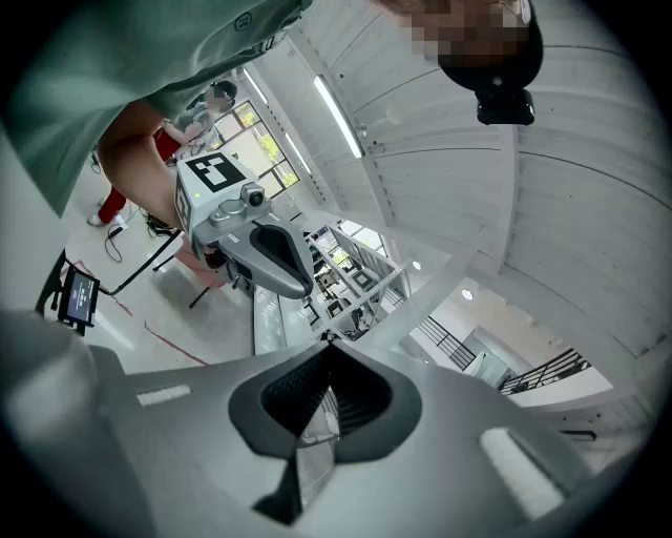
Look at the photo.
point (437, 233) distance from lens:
2.37m.
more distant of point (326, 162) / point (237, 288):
Point (326, 162).
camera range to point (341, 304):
1.91m.
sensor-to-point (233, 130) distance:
4.48m.
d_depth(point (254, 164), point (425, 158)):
3.78m.
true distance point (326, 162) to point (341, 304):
4.00m.
